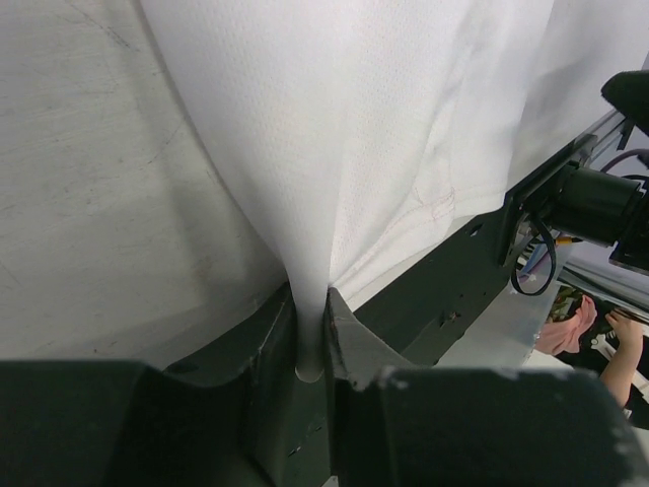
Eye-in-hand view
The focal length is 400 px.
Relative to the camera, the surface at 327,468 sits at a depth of 9.7 in.
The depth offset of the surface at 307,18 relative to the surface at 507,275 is -11.3 in.
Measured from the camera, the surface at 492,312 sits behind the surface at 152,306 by 12.0 in.
